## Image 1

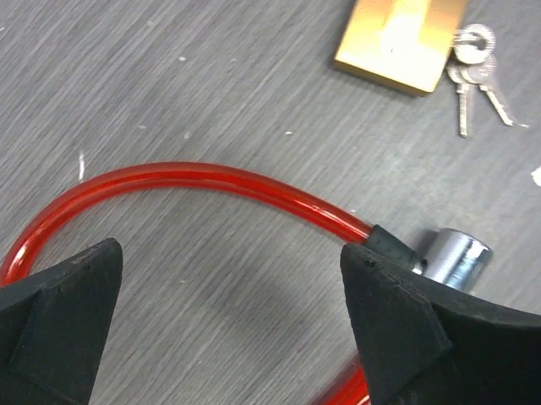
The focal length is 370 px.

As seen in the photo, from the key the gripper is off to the left.
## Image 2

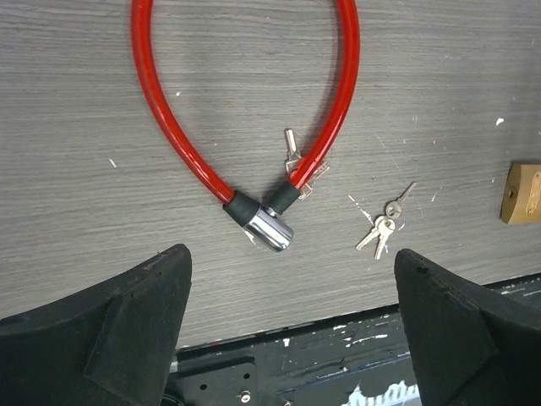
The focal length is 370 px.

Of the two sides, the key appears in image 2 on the right.
